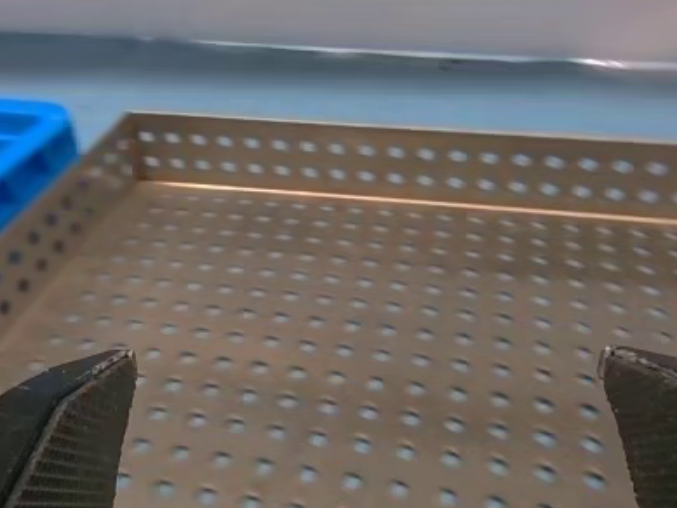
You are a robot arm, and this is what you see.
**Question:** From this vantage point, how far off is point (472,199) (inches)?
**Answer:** I'd estimate 16.4 inches.

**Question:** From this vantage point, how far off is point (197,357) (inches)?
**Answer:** I'd estimate 12.4 inches.

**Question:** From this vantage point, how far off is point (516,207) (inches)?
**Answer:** I'd estimate 16.3 inches.

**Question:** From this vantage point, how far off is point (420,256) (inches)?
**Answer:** I'd estimate 14.9 inches.

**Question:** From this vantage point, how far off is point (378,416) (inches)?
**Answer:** I'd estimate 11.2 inches.

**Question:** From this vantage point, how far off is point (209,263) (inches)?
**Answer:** I'd estimate 14.7 inches.

